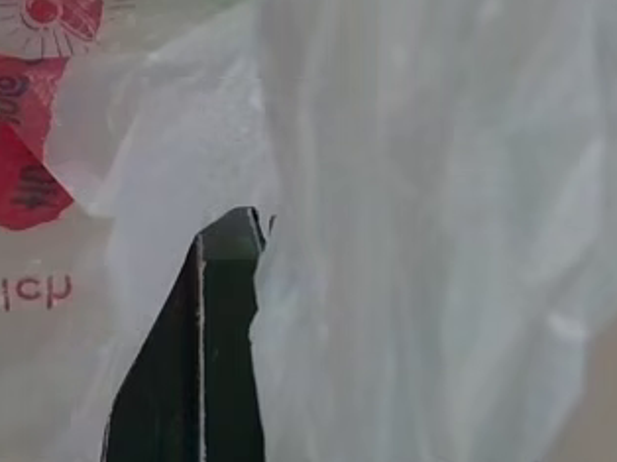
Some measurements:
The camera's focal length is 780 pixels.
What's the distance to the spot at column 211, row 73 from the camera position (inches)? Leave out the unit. 5.7
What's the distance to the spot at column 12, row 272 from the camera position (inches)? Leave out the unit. 5.0
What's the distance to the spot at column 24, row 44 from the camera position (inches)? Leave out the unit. 6.5
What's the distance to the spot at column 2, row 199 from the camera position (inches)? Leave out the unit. 5.3
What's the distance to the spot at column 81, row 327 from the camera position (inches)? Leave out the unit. 4.8
